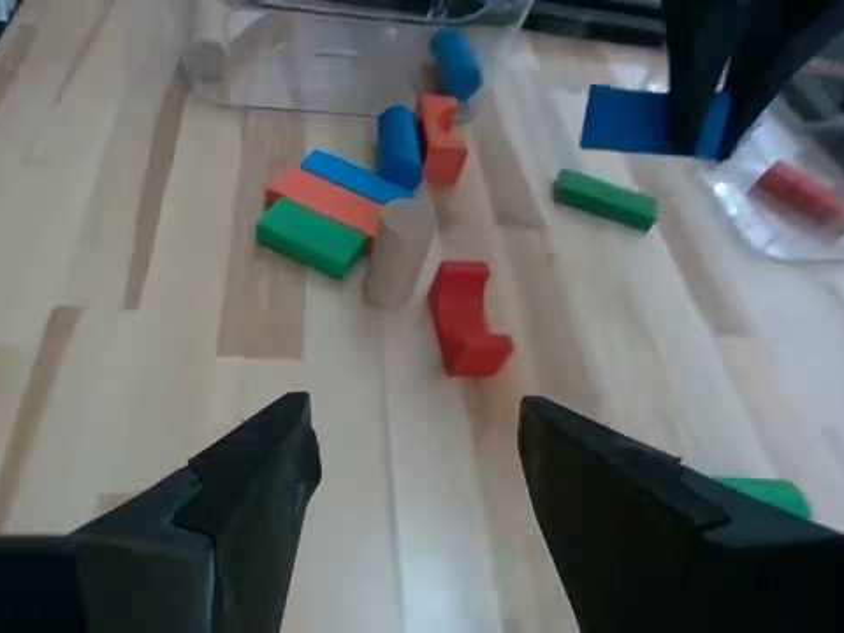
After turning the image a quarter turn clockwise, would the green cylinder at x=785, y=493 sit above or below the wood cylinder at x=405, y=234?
Below
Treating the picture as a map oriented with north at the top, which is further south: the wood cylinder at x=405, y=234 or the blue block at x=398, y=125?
The wood cylinder
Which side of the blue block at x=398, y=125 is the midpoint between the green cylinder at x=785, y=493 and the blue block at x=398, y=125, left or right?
Right
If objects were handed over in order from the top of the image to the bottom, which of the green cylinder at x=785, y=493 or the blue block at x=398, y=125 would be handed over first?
The blue block
